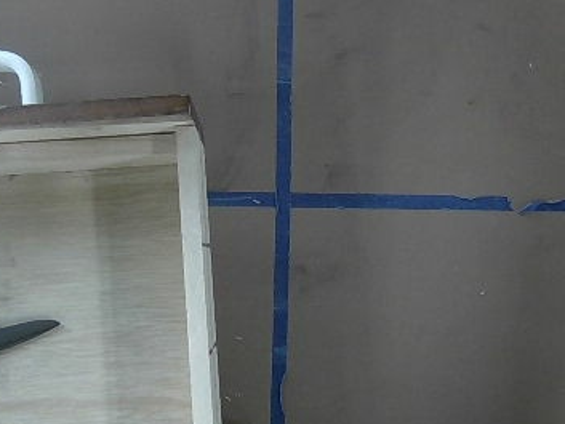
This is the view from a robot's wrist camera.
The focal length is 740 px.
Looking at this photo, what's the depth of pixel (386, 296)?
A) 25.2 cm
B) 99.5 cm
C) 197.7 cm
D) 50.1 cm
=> D
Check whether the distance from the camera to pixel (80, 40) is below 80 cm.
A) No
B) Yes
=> B
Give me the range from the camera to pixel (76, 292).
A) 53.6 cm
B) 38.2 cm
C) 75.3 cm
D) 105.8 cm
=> B
